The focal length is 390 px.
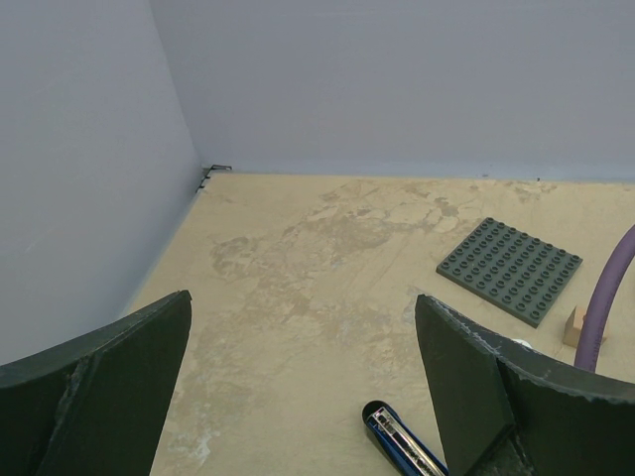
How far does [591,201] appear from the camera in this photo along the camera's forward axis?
0.563 m

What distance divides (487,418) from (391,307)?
36.7 centimetres

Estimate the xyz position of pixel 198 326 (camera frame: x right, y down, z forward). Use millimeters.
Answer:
(-145, 100, 449)

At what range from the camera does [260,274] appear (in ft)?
1.651

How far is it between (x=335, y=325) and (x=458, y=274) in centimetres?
16.2

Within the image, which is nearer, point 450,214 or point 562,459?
point 562,459

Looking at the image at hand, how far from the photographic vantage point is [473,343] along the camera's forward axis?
0.312 feet

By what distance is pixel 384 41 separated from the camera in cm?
54.3

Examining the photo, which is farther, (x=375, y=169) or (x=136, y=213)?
(x=375, y=169)

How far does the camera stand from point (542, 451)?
66 mm

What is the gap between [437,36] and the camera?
1.731ft

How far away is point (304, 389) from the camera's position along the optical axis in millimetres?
385

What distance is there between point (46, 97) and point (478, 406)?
0.489m

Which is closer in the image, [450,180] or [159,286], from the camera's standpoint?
[159,286]

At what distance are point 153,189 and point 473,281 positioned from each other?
18.80 inches

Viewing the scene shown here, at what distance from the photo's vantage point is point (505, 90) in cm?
56.1

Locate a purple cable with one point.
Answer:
[605, 297]

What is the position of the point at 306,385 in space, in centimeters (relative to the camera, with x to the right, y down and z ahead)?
(-1.8, 14.5, 38.7)
